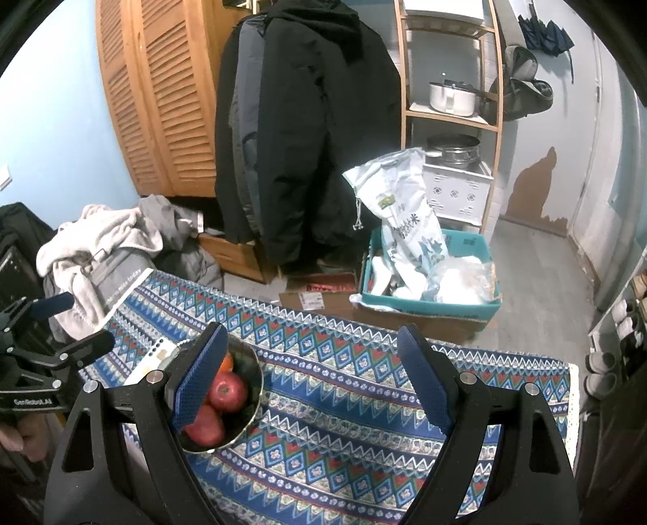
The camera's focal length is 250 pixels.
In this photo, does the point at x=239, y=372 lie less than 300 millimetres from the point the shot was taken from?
No
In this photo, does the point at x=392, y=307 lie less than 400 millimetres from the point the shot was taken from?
No
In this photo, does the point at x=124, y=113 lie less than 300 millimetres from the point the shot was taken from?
No
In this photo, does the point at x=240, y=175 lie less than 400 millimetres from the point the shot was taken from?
No
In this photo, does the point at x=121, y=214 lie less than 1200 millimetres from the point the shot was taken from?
Yes
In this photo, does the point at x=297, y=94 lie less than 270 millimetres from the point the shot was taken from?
No
